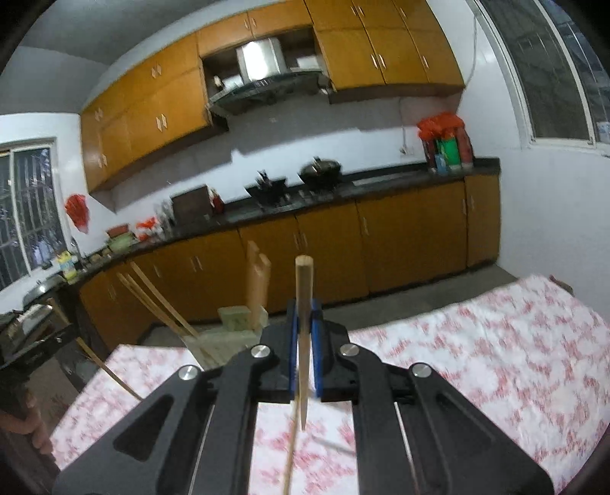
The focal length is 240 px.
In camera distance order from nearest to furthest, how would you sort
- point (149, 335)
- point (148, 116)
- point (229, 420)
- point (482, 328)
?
point (229, 420), point (482, 328), point (148, 116), point (149, 335)

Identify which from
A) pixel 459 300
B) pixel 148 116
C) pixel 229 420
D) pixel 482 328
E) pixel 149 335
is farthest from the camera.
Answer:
pixel 149 335

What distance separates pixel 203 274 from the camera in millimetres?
1588

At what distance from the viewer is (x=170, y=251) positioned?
154.5 cm

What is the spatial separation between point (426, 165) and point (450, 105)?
2.271ft

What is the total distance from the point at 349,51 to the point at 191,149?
5.238 feet

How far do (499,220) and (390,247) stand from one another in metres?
0.992

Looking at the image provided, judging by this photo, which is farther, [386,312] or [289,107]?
[289,107]

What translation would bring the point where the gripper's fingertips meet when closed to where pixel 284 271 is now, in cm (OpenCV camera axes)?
(-12.2, 11.8, 141.8)

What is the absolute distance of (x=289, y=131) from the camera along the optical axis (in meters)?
1.793

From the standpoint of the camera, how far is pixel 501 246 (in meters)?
1.406

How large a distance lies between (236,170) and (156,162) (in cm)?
88.9

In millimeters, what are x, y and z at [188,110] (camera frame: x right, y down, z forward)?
(-875, -1052, 1404)

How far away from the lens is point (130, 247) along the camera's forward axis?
5.637 ft

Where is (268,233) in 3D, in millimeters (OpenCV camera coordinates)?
(-216, -96, 1469)

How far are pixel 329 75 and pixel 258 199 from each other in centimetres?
106.0

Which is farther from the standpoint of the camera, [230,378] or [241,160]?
[241,160]

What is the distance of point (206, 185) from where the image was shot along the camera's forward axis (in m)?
1.943

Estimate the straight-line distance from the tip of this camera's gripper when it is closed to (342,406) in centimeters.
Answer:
26.3

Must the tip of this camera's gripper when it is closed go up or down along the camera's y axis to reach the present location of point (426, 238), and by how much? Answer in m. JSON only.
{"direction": "up", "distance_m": 0.101}

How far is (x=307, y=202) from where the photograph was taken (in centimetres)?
143.1

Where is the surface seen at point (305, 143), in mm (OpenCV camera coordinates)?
(16, -876, 1817)

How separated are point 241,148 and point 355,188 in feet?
3.430

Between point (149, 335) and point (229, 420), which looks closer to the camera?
point (229, 420)

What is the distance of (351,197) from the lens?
54.08 inches

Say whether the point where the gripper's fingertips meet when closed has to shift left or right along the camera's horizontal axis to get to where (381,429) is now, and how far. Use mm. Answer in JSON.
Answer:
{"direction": "right", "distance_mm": 19}

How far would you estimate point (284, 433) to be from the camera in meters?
0.259
